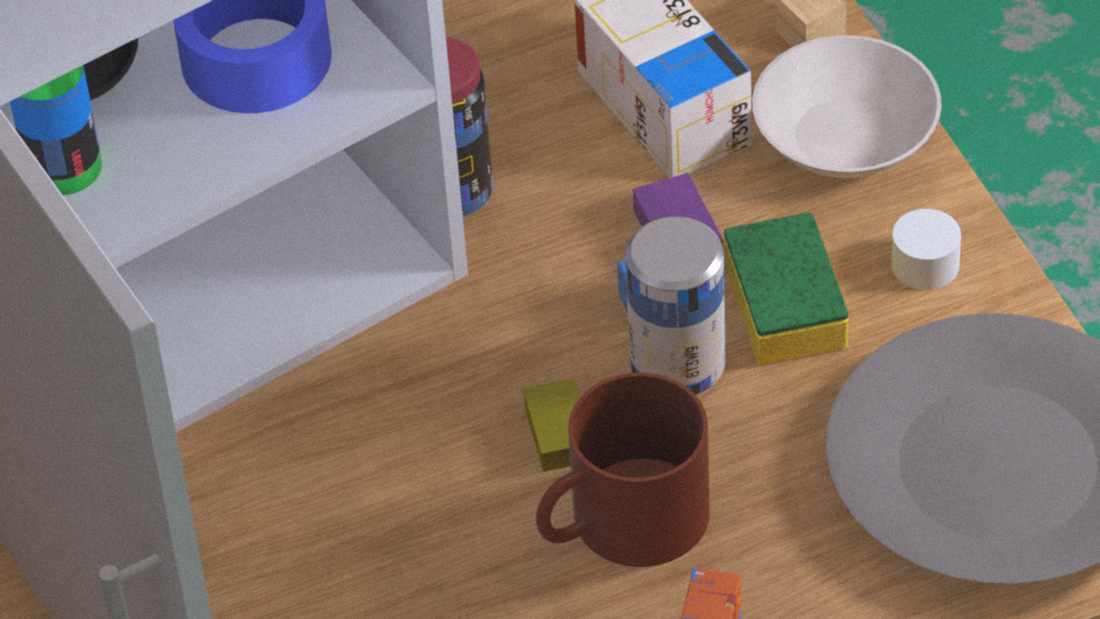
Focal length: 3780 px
| Distance (the block near column 551, row 420, the bowl near column 846, row 105) | 0.37 meters |
| the point at column 776, row 324 depth (from camera) | 2.60 meters |
| distance the plate near column 976, row 447 to the cylinder near column 925, row 249 | 0.16 meters |
| the plate near column 976, row 447 distance to camera | 2.56 meters |
| farthest of the bowl near column 846, row 105 and the point at column 22, row 371 | the bowl near column 846, row 105 |
| the cylinder near column 925, row 249 depth estimate | 2.64 meters |
